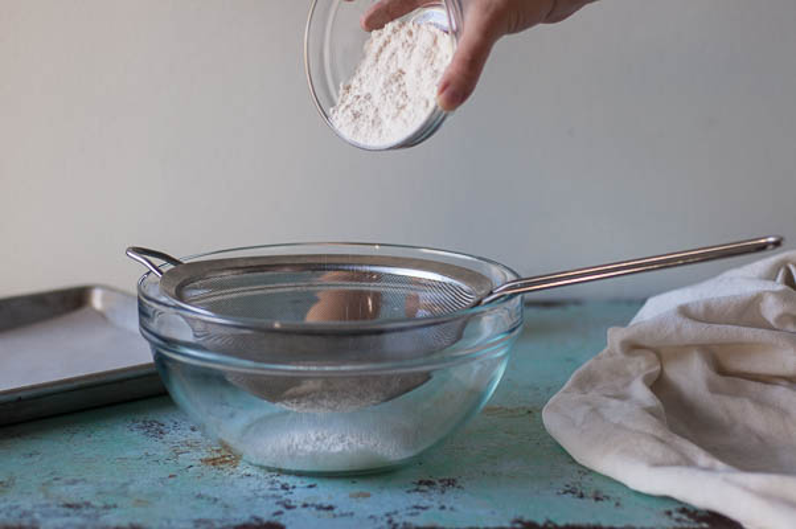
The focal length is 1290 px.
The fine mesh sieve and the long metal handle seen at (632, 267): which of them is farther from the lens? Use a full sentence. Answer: In terms of distance to the camera, between the fine mesh sieve and the long metal handle seen at (632, 267) the larger belongs to the fine mesh sieve.
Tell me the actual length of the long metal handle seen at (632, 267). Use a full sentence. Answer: In the real world, the longest dimension of the long metal handle seen at (632, 267) is about 0.159 m.
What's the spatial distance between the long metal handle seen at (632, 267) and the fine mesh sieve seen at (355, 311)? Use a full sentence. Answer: From the long metal handle seen at (632, 267) to the fine mesh sieve seen at (355, 311) it is 0.209 m.
